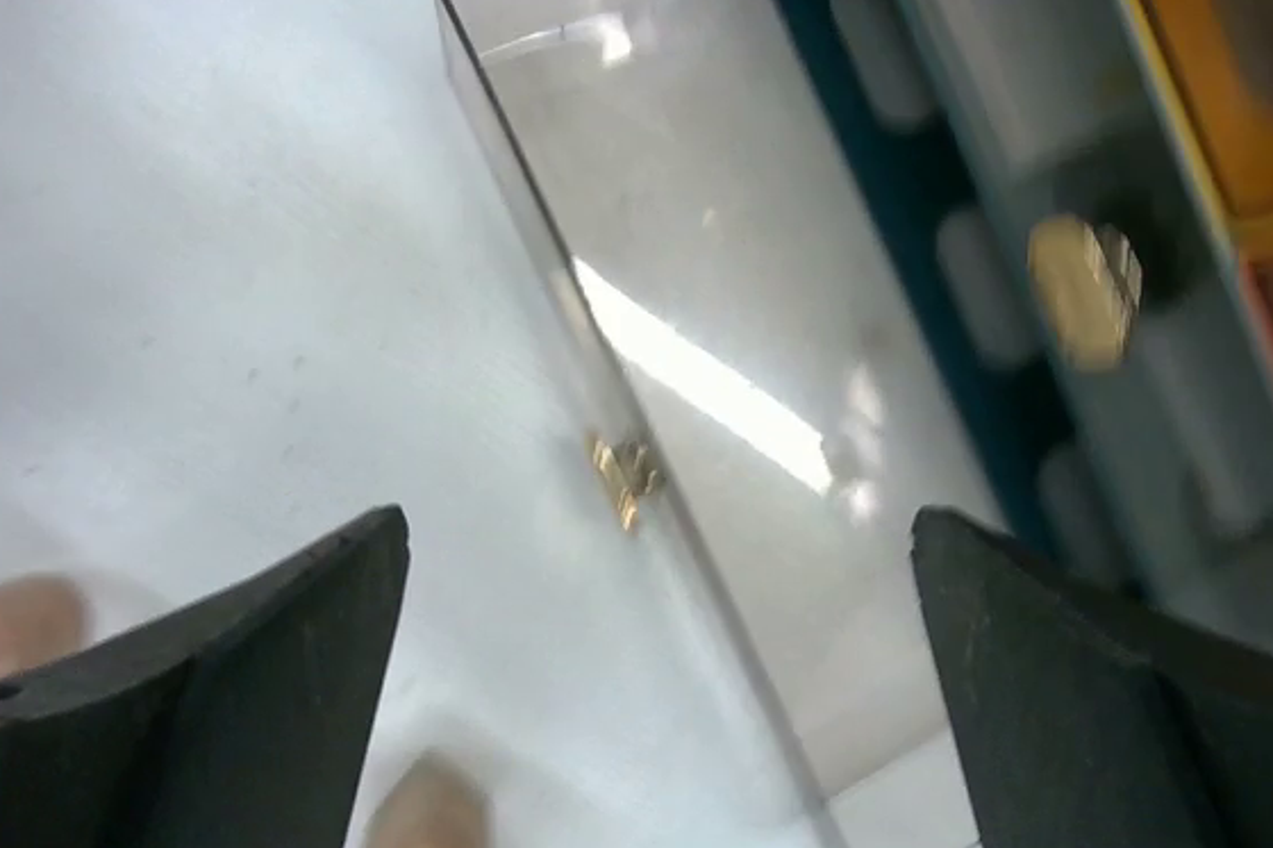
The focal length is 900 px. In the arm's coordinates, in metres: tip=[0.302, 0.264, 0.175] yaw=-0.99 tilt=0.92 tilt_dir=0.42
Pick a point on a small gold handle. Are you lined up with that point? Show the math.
Small gold handle: pixel (623, 464)
Where the gripper would land, going straight down: (556, 487)
Error right in the image ≈ 0.020 m
Error up in the image ≈ 0.008 m
Image right, in the arm's axes = (cos(yaw), sin(yaw)) = (cos(-0.99), sin(-0.99)) = (0.549, -0.836)
Image up, in the arm's axes = (-sin(yaw), cos(yaw)) = (0.836, 0.549)
Move = error right * image right + error up * image up = 0.020 * (0.549, -0.836) + 0.008 * (0.836, 0.549) = (0.018, -0.012) m
Target = tip + move = (0.302, 0.264) + (0.018, -0.012) = (0.320, 0.252) m
Length of the move = sqrt(0.018^2 + (-0.012)^2) = 0.022 m
Lined up (within 0.02 m)? 0.022 >= 0.02, so no
